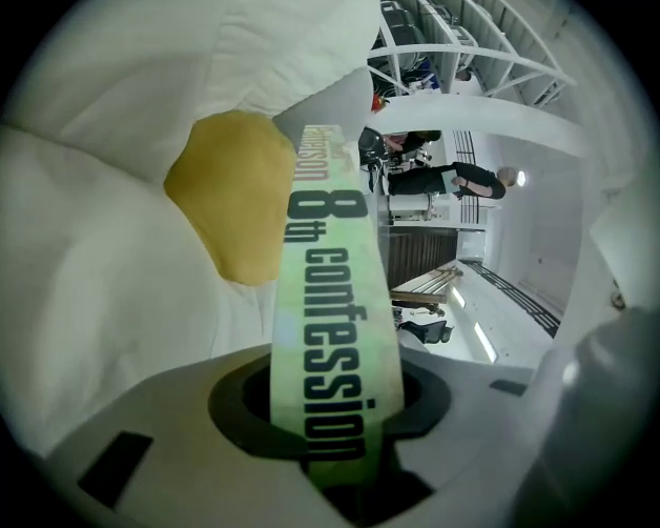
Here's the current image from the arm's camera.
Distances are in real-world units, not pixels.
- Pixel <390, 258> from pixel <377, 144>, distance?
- 248 cm
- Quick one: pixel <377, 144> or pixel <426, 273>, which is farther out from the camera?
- pixel <426, 273>
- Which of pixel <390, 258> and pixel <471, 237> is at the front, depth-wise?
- pixel <390, 258>
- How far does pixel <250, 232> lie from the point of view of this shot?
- 28 cm
